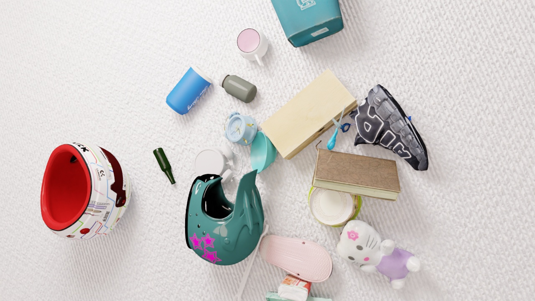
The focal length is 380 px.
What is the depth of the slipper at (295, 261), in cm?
107.3
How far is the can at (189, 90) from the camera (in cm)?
117.2
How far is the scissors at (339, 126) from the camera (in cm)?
102.3
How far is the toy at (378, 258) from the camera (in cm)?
99.2
